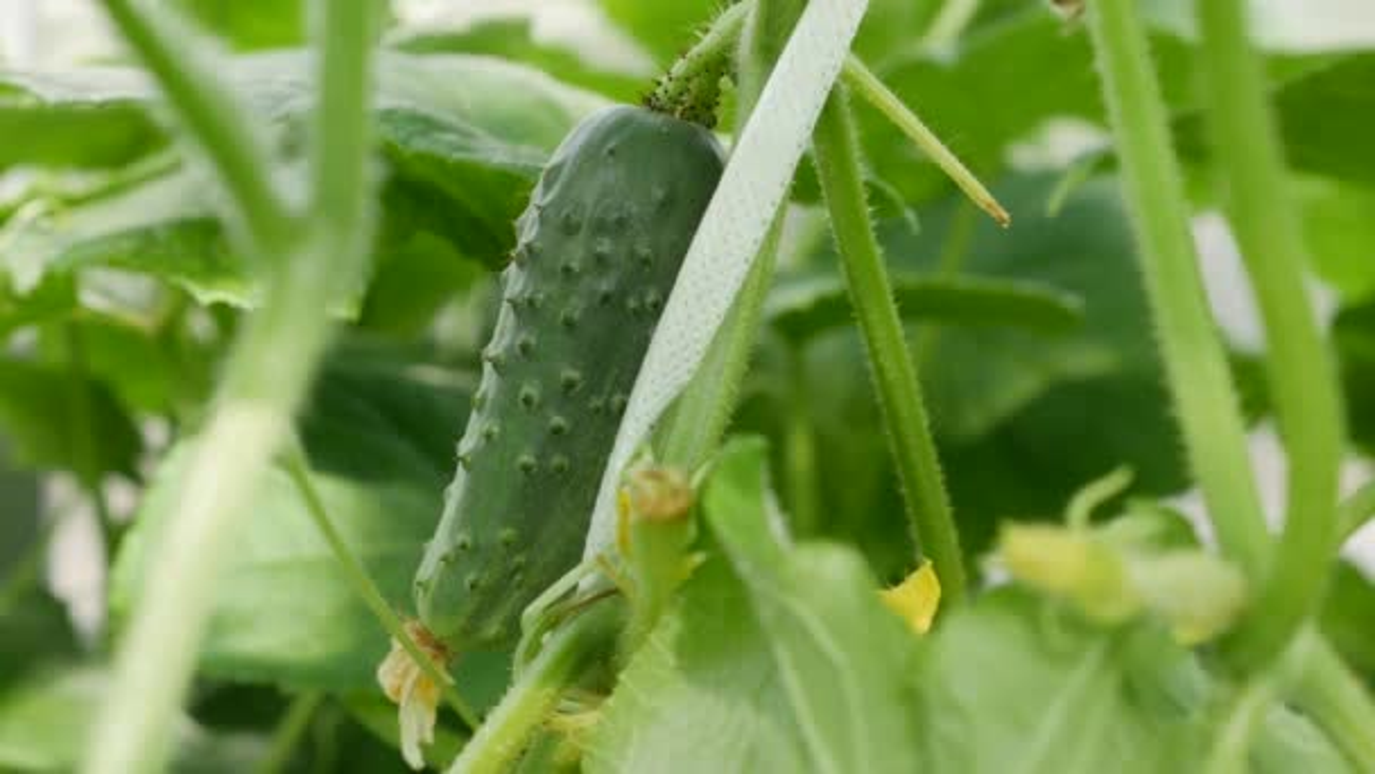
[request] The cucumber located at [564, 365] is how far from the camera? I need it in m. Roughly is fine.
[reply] 0.51 m
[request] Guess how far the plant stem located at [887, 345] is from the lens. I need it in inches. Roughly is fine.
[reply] 20 in
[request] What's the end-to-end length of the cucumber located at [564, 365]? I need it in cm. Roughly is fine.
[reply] 11 cm
